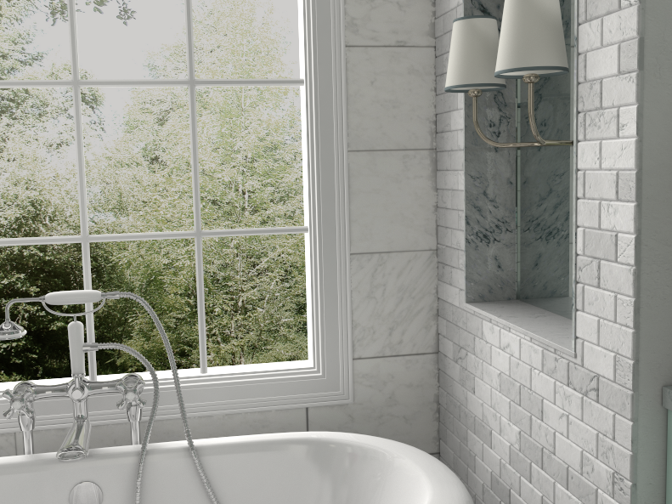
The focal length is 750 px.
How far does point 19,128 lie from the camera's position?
7.15m

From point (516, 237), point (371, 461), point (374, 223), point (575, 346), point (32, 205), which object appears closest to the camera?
point (575, 346)

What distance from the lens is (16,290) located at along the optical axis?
731cm

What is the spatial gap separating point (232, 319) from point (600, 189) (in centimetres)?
637

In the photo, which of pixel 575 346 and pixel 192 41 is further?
pixel 192 41

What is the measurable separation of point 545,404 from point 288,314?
5997 mm

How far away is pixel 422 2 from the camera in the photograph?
2.66m

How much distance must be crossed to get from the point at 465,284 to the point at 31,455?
149 cm

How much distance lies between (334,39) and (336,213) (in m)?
0.61

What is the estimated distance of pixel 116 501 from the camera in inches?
91.3

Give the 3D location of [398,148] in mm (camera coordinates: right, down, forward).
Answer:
(222, -372, 2702)

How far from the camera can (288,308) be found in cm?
790

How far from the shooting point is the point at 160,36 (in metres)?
7.34

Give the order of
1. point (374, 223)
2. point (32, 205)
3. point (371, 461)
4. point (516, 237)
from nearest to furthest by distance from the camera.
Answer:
point (371, 461) < point (516, 237) < point (374, 223) < point (32, 205)

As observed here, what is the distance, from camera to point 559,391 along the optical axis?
1927mm

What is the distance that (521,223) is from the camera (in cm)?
250

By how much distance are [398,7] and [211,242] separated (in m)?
5.28

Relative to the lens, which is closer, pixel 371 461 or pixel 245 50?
pixel 371 461

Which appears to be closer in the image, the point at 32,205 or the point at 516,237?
the point at 516,237

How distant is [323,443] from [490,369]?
582mm

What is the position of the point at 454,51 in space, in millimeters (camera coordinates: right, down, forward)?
(348, -592, 2226)

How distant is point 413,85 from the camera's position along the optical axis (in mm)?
2689

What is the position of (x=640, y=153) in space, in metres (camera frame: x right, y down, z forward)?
(0.62, -0.20, 1.56)
